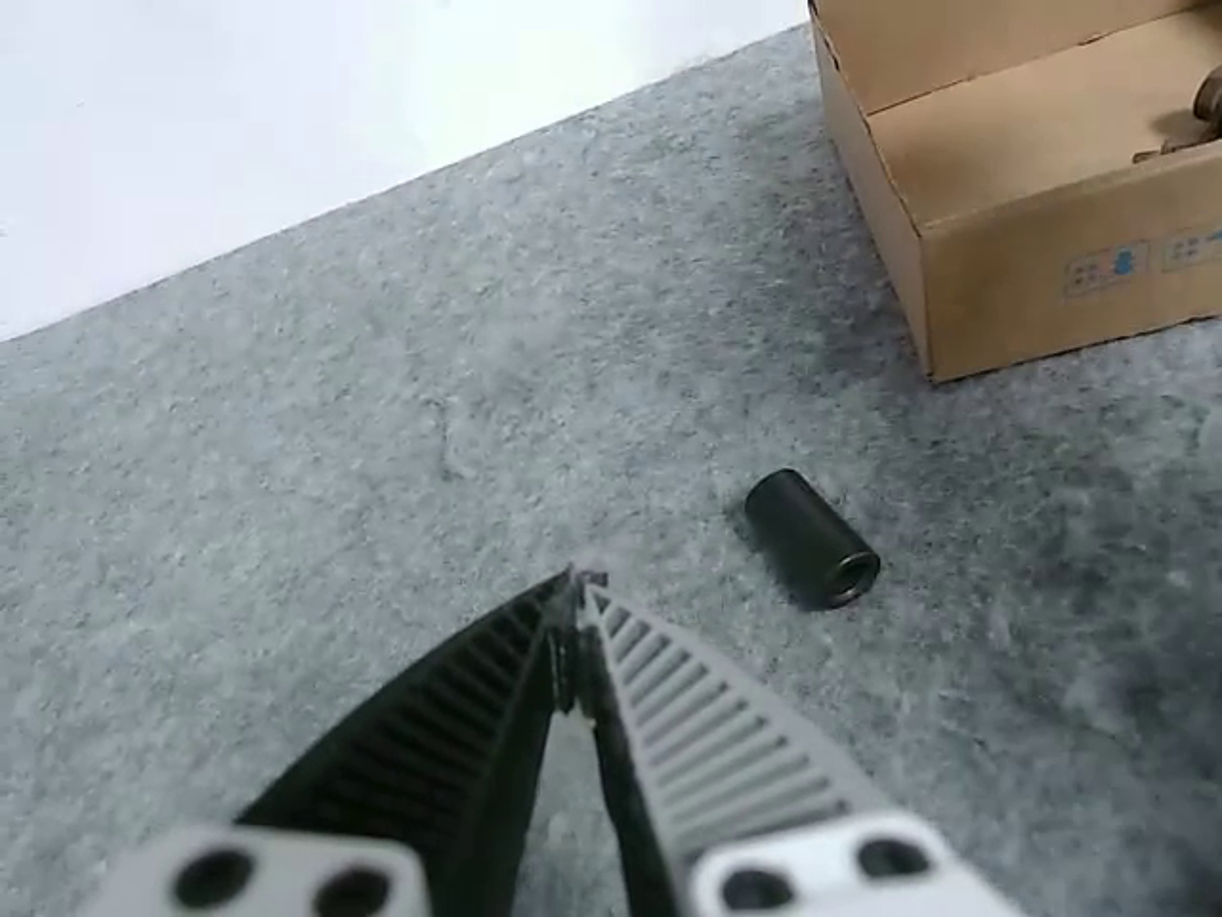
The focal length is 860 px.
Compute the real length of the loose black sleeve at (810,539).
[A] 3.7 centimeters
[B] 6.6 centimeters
A

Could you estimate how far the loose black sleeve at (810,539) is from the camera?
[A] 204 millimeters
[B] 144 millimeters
A

